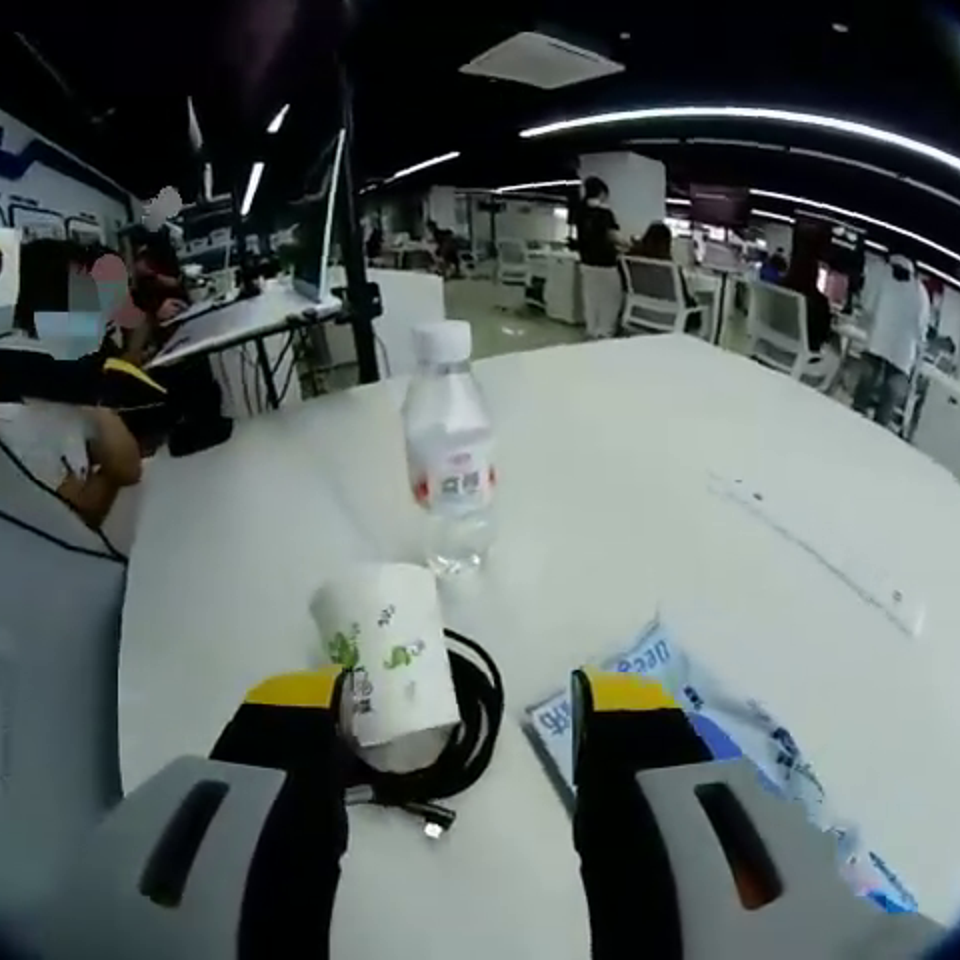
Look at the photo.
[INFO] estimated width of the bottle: 0.051 m
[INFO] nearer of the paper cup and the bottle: The paper cup
